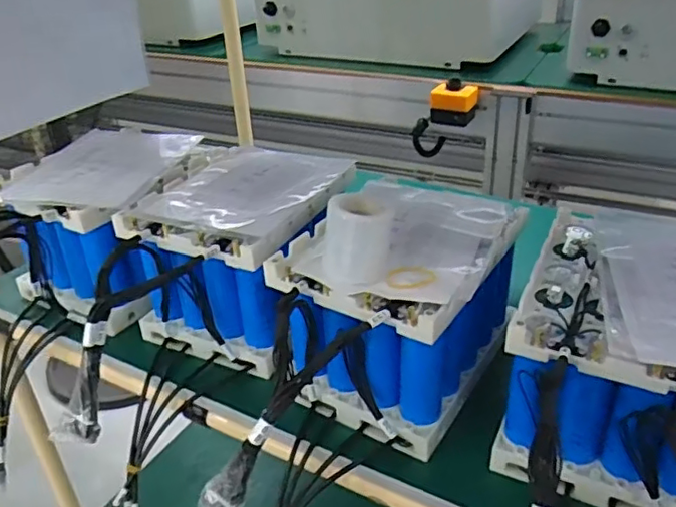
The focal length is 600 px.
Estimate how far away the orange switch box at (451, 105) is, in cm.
115.6
